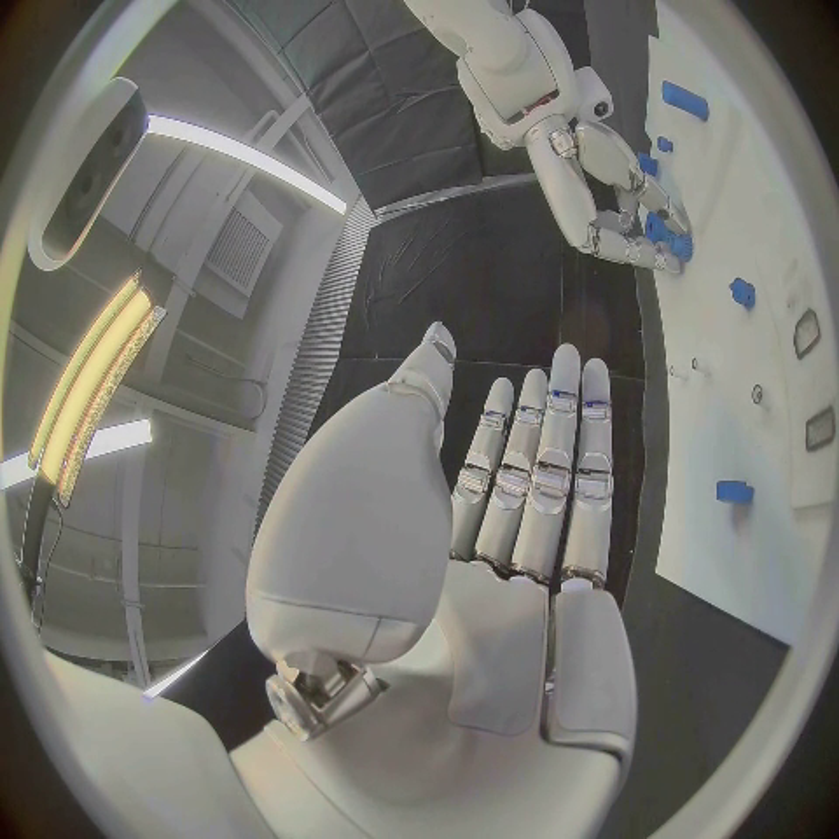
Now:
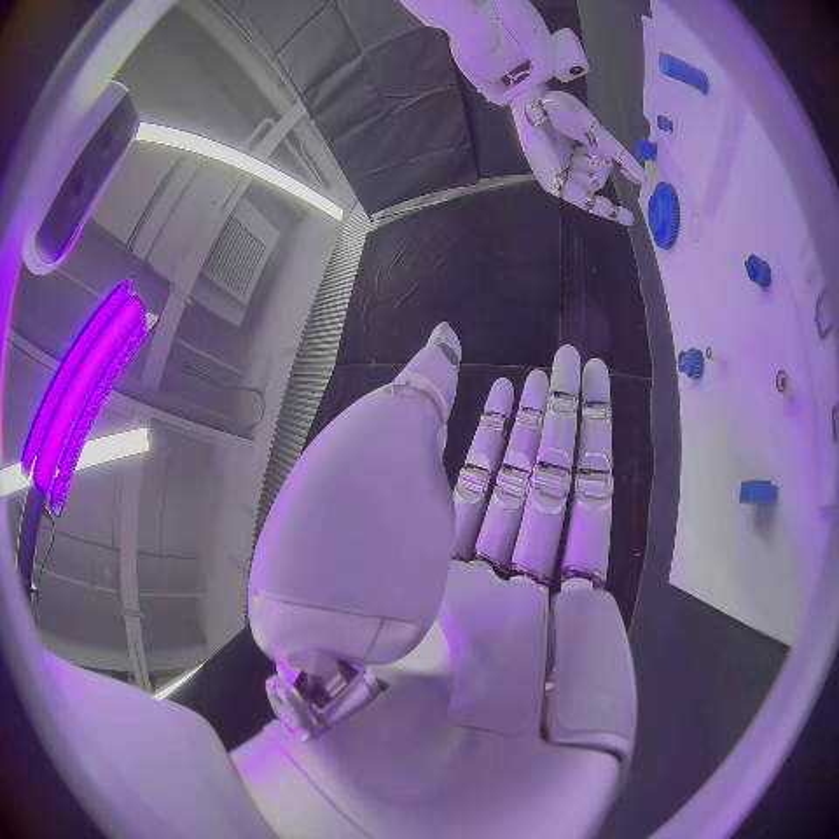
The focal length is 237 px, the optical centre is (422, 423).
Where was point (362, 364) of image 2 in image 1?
[365, 359]
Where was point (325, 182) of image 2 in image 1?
[329, 175]
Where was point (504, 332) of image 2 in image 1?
[505, 332]
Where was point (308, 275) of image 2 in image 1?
[311, 268]
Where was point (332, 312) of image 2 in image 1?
[335, 305]
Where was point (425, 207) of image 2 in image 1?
[429, 203]
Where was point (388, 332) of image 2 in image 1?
[391, 328]
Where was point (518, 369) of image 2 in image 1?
[517, 368]
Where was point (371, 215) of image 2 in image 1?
[374, 210]
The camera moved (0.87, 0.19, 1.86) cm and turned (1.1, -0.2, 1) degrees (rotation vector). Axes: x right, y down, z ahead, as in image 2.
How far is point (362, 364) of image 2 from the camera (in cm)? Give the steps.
In image 1: (365, 359)
Lens distortion: too large to triangulate
Depth ≈ 108.9 cm
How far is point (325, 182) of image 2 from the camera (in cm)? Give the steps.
In image 1: (329, 175)
Lens distortion: too large to triangulate
Depth ≈ 204.3 cm
